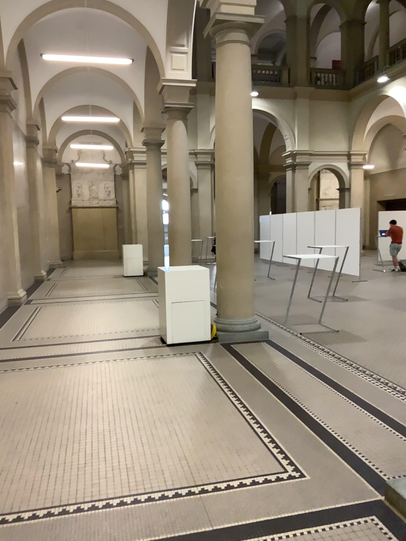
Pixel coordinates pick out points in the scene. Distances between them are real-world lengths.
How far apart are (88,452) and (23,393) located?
1.42 meters

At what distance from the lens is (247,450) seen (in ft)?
10.3

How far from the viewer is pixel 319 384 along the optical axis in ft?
14.1

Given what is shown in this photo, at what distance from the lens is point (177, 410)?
3826 mm

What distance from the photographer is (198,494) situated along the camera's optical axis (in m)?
2.63

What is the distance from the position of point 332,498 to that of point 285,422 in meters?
0.99

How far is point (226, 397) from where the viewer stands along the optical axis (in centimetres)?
407

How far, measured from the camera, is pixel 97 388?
432 centimetres

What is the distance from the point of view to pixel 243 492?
264cm

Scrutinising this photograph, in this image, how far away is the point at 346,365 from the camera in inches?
190

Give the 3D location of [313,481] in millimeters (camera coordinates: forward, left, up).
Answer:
(2730, -670, -1313)

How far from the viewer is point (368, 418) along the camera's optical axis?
356 centimetres

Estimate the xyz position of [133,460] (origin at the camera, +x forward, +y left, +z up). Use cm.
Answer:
(301, 46, -131)

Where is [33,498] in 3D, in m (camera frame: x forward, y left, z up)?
(2.63, 0.98, -1.37)
